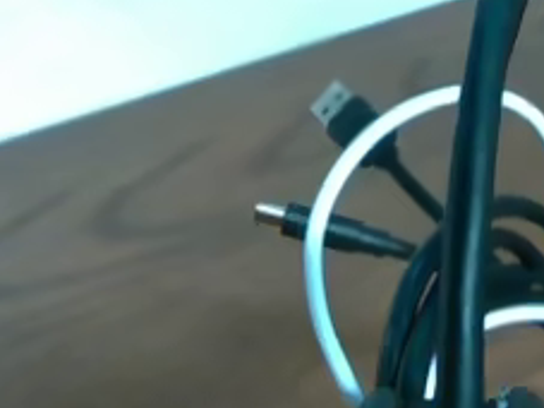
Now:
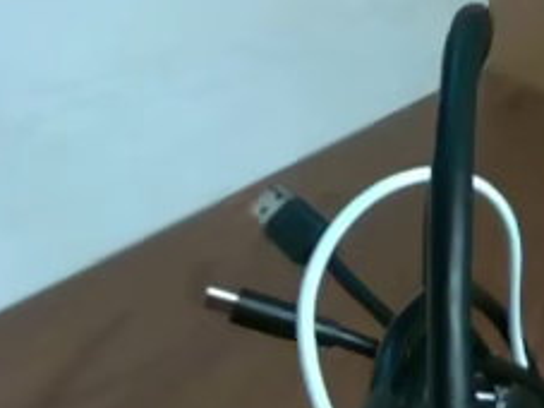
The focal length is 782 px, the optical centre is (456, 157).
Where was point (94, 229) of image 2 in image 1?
[317, 16]
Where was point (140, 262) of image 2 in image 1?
[355, 58]
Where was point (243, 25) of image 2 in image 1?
out of view
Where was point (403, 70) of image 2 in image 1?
out of view
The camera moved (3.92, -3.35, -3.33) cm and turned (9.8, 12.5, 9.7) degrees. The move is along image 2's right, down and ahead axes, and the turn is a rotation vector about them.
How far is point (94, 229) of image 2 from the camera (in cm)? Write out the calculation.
Same point in image 1: (317, 16)
Lens distortion: small
With the camera's turn undone = (317, 16) rotated by (-9.8, -12.5, -9.7) degrees = (123, 188)
Parallax in y = 188 - 229 = -41 px
Pixels from centre = 188 - 157 = 31 px
Depth = (focal length * move down - pixels from centre * move ahead) / parallax = (782 * (-3.35) - 31 * (-3.33)) / (-41) = (-2619.7 - (-103.23)) / (-41) = -2516.47 / (-41) = 61.4 cm
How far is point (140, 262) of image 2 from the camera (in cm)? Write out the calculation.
Same point in image 1: (355, 58)
Lens distortion: small
With the camera's turn undone = (355, 58) rotated by (-9.8, -12.5, -9.7) degrees = (170, 225)
Parallax in y = 225 - 262 = -37 px
Pixels from centre = 225 - 157 = 68 px
Depth = (focal length * move down - pixels from centre * move ahead) / parallax = (782 * (-3.35) - 68 * (-3.33)) / (-37) = (-2619.7 - (-226.44)) / (-37) = -2393.26 / (-37) = 64.7 cm
